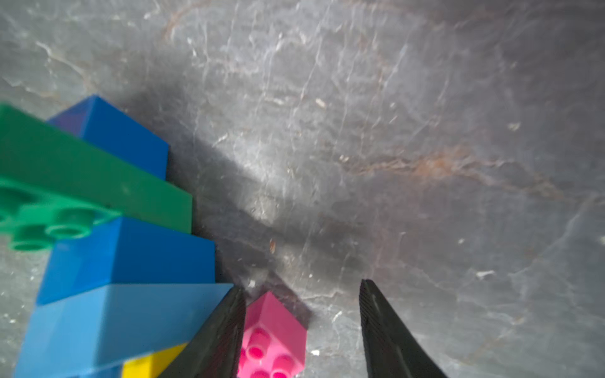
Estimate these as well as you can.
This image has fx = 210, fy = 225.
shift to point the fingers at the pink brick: 0.4 in to the left, then 0.7 in down
